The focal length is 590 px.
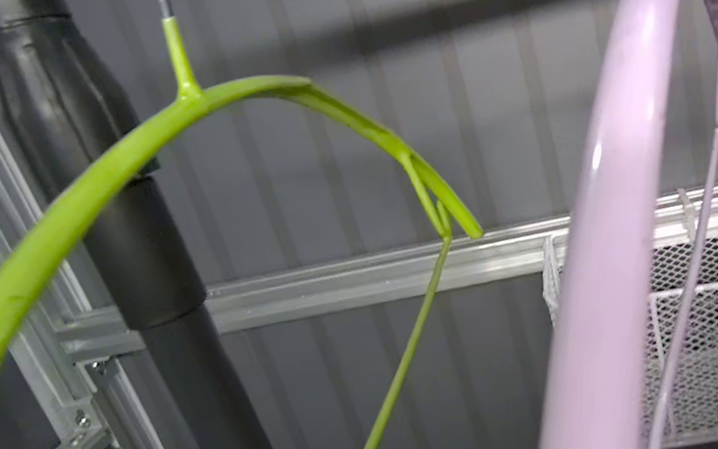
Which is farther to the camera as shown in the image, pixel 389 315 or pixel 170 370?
pixel 389 315

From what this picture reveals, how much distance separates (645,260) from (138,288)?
19.6 centimetres

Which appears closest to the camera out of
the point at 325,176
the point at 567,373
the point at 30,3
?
the point at 567,373

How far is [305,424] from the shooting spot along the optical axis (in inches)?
22.72

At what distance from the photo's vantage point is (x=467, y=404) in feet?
1.709

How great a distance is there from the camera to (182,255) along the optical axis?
241 millimetres

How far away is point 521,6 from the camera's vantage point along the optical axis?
401 mm

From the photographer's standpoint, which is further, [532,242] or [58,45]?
[532,242]

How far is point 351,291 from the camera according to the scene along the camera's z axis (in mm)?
500

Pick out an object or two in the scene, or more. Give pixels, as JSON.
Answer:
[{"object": "lilac hanger", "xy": [617, 267]}]

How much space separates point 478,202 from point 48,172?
300 mm

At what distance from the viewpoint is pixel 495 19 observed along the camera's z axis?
410 mm

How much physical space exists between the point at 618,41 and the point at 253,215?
0.451 meters

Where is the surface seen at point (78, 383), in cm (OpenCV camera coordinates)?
(-22.1, 12.9, 59.6)

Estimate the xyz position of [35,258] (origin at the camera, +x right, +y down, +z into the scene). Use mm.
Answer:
(-62, 7, 149)

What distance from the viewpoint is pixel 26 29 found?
0.217 m

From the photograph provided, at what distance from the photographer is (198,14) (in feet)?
1.586

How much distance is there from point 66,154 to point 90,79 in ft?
0.077
